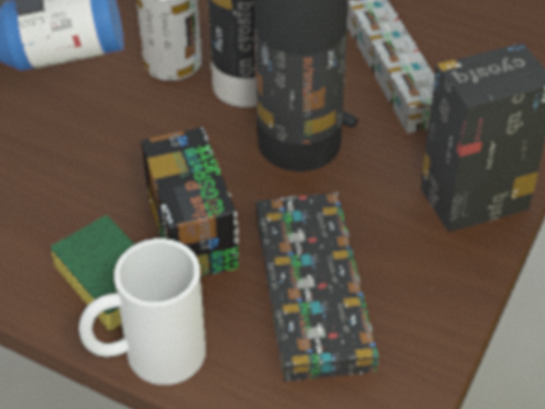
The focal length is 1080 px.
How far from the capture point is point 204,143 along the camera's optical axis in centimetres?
102.9

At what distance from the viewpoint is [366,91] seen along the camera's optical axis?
1196 millimetres

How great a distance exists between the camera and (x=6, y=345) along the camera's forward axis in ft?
3.269

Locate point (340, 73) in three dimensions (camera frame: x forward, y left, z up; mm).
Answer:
(1045, -66, 127)

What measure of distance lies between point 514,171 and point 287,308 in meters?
0.251

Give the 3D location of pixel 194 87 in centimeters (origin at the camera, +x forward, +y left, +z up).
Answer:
(120.2, 8.7, 13.0)

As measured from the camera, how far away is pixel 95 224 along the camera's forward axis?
1028 millimetres

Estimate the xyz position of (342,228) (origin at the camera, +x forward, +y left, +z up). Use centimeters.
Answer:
(102.8, -6.5, -2.2)

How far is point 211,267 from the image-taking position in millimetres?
1016

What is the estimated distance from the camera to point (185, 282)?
3.066 feet

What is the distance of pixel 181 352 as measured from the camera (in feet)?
3.009

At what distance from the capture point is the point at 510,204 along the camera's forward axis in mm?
1060

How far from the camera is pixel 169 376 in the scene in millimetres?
935

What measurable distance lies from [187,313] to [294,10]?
0.286 m
